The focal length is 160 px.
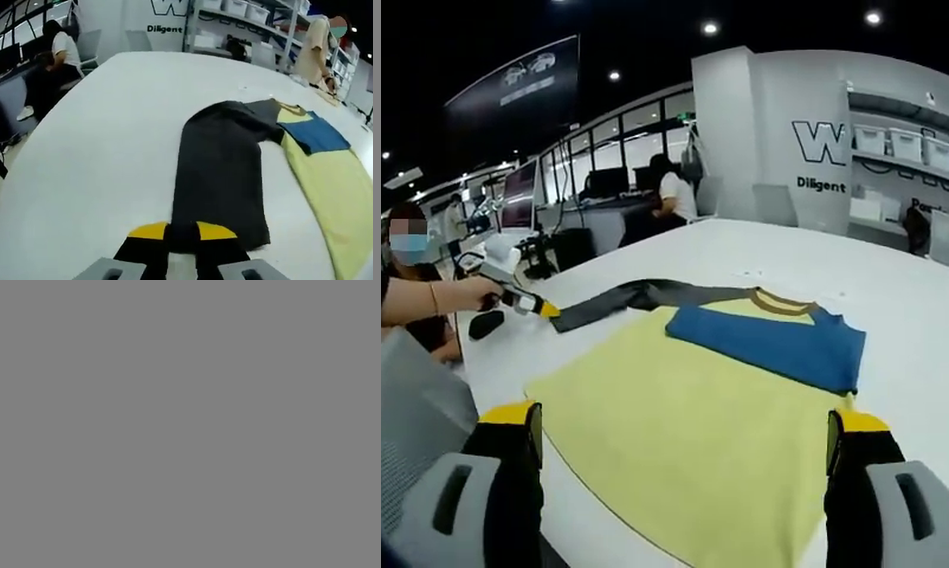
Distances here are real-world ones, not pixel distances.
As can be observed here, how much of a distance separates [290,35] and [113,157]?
9.044ft

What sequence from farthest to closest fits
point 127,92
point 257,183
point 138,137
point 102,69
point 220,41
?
point 220,41 → point 102,69 → point 127,92 → point 138,137 → point 257,183

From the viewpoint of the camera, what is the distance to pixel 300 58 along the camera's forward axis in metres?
1.04

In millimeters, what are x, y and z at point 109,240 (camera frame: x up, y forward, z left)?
(-80, 101, 63)

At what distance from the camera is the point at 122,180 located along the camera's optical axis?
150 mm

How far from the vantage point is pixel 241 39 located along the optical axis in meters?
2.29

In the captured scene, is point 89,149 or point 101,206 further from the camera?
point 89,149

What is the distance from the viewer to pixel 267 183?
0.17 meters

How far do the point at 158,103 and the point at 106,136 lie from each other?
0.12 meters

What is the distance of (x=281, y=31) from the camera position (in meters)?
1.77

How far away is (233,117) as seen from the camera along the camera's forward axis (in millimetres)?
240

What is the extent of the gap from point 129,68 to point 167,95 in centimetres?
27.3

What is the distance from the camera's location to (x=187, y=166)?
0.17 metres

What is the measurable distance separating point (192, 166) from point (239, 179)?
0.174ft

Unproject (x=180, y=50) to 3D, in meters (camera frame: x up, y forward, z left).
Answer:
(1.422, 2.260, 0.088)

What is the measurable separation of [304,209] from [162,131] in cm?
21.4

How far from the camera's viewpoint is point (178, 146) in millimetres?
201

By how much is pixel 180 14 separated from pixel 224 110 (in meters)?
2.50

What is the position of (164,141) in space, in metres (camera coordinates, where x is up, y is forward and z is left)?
(-0.001, 0.207, 0.028)

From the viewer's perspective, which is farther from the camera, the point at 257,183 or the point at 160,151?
the point at 160,151

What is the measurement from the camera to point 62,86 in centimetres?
120.3

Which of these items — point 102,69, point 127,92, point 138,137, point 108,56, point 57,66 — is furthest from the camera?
point 108,56

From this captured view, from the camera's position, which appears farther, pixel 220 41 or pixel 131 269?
pixel 220 41
